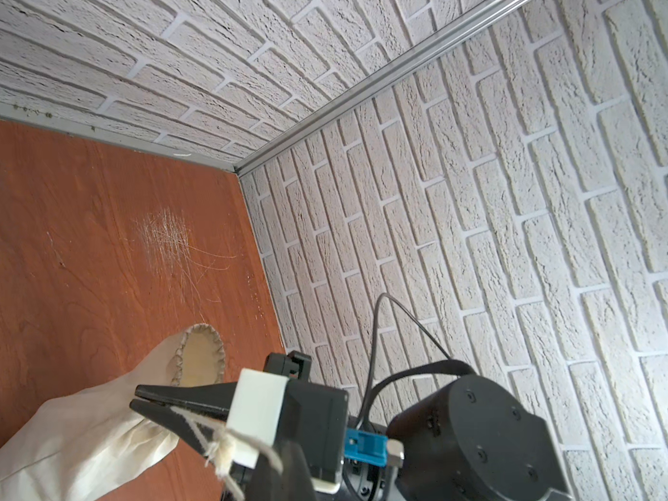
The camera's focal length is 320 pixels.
ok so the surface at (x=570, y=310) and the surface at (x=80, y=221), which one is further away from the camera in this shot
The surface at (x=570, y=310).
Say how far the surface at (x=567, y=352) is from the surface at (x=307, y=475). In centimeters, please. A rough figure will do.
72 cm.
Is the surface at (x=567, y=352) more than 50 cm from where the picture was taken? Return a boolean.
True
Depth to the surface at (x=646, y=286), please. In centimeters, please. A rough figure will do.
61 cm.
What depth does the camera see the surface at (x=382, y=444) at? In centimeters, please. A rough figure will do.
19 cm.
Can you tell if the surface at (x=274, y=244) is closer to the camera than the surface at (x=307, y=475)? Return a boolean.
False
